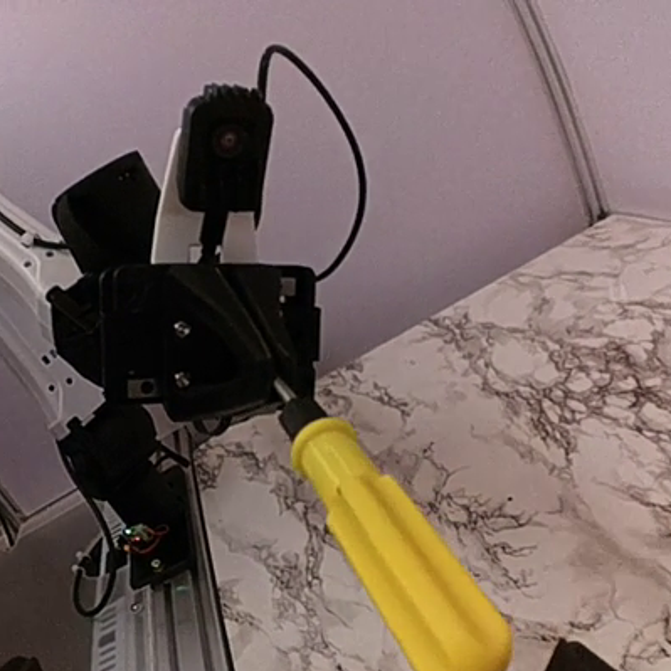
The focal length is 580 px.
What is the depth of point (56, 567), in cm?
62.9
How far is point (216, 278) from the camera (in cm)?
22.8
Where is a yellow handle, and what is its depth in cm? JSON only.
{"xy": [454, 638], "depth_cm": 9.2}
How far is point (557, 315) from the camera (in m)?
0.590
